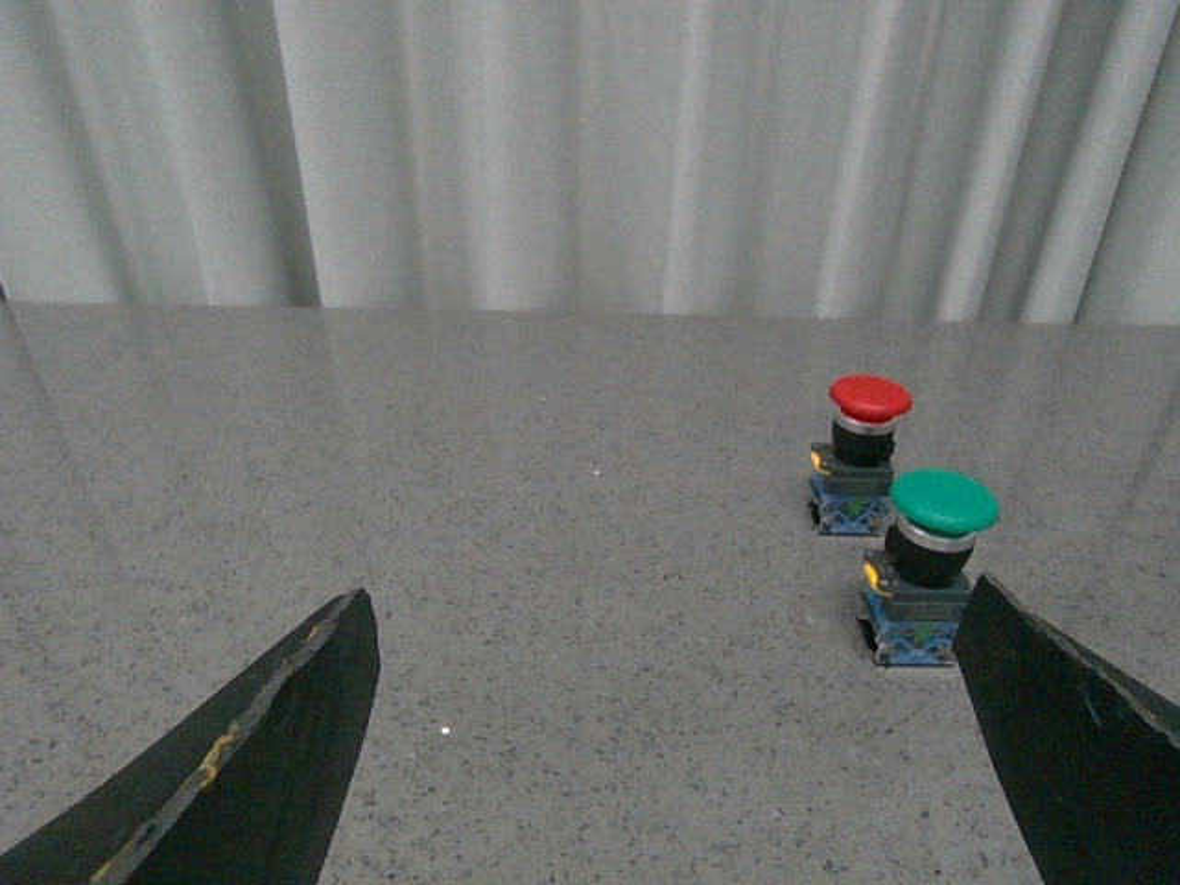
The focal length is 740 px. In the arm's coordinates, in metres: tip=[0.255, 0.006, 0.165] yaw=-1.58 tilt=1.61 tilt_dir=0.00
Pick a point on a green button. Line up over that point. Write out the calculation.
Green button: at (944, 502)
Going straight down, the gripper lands: below the picture
Error right in the picture: about 0.121 m
Error up in the picture: about 0.146 m
Picture right, in the arm's axes = (cos(yaw), sin(yaw)) = (cos(-1.58), sin(-1.58)) = (-0.009, -1.000)
Picture up, in the arm's axes = (-sin(yaw), cos(yaw)) = (1.000, -0.009)
Move = error right * picture right + error up * picture up = 0.121 * (-0.009, -1.000) + 0.146 * (1.000, -0.009) = (0.145, -0.122) m
Goal = tip + move = (0.255, 0.006) + (0.145, -0.122) = (0.400, -0.116) m
Length of the move = sqrt(0.145^2 + (-0.122)^2) = 0.189 m
Already lined up (within 0.02 m)? 0.189 >= 0.02, so no
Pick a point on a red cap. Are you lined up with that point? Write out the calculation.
Red cap: at (867, 397)
Going straight down, the gripper lands: below the picture
Error right in the picture: about 0.122 m
Error up in the picture: about 0.237 m
Picture right, in the arm's axes = (cos(yaw), sin(yaw)) = (cos(-1.58), sin(-1.58)) = (-0.009, -1.000)
Picture up, in the arm's axes = (-sin(yaw), cos(yaw)) = (1.000, -0.009)
Move = error right * picture right + error up * picture up = 0.122 * (-0.009, -1.000) + 0.237 * (1.000, -0.009) = (0.236, -0.124) m
Goal = tip + move = (0.255, 0.006) + (0.236, -0.124) = (0.491, -0.118) m
Length of the move = sqrt(0.236^2 + (-0.124)^2) = 0.267 m
Lined up (within 0.02 m)? 0.267 >= 0.02, so no
